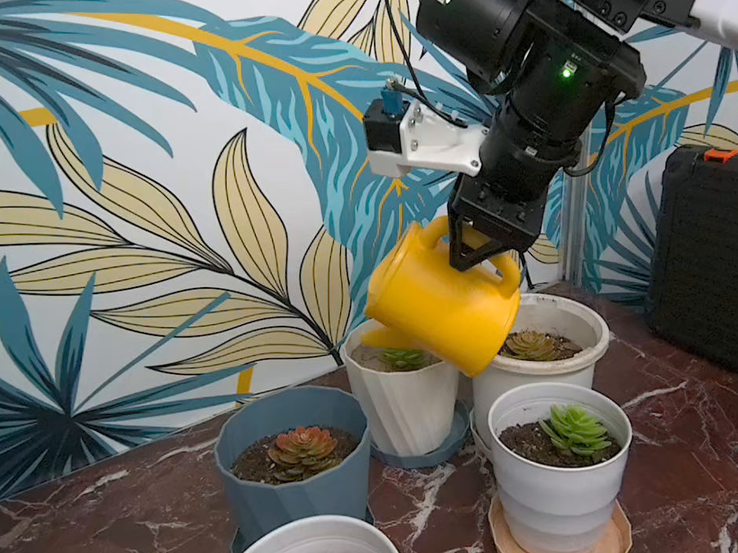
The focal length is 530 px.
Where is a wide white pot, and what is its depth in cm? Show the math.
Position in the image: (406, 398)
Opposite edges: (346, 369), (450, 426)
Apparent size = √((450 - 346)² + (426 - 369)²) = 119 px
True size ≈ 13.5 cm
Depth = focal length × true size / apparent size = 530 × 13.5 / 119 = 60.1 cm
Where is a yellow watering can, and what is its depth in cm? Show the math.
Position in the image: (453, 310)
Opposite edges: (388, 255), (510, 328)
Apparent size = √((510 - 388)² + (328 - 255)²) = 142 px
True size ≈ 12.3 cm
Depth = focal length × true size / apparent size = 530 × 12.3 / 142 = 45.9 cm
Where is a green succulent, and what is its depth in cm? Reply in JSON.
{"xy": [575, 431], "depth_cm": 49.2}
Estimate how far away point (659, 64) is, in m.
0.878
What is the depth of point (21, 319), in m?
0.579
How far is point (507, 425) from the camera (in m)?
0.542
